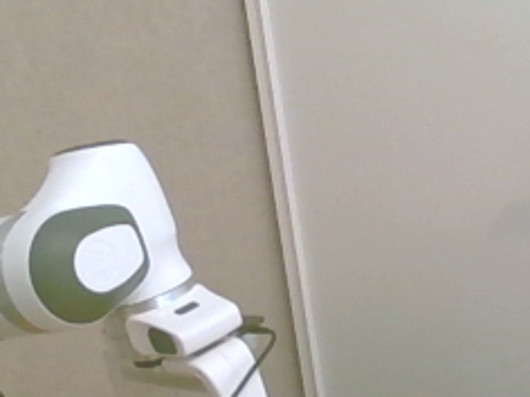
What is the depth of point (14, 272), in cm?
63.2
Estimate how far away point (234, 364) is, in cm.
71.6
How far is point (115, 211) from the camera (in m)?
0.676
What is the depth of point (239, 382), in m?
0.717
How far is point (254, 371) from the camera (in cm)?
72.8
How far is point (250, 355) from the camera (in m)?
0.728
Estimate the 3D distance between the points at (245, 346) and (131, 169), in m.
0.170
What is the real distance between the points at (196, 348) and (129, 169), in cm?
15.4
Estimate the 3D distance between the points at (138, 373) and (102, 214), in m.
0.196
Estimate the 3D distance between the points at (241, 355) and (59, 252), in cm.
17.0
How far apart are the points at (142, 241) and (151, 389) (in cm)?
16.5
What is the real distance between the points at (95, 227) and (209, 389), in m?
0.163
